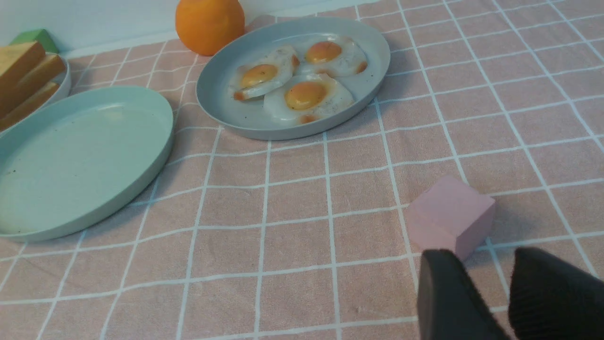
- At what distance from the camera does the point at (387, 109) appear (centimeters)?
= 36.8
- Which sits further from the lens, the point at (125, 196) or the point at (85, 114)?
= point at (85, 114)
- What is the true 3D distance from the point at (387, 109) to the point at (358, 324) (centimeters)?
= 19.4
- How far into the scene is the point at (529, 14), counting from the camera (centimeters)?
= 42.9
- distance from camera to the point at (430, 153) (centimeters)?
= 32.3
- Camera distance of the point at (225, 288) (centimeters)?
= 27.3
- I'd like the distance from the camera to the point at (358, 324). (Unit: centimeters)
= 24.1
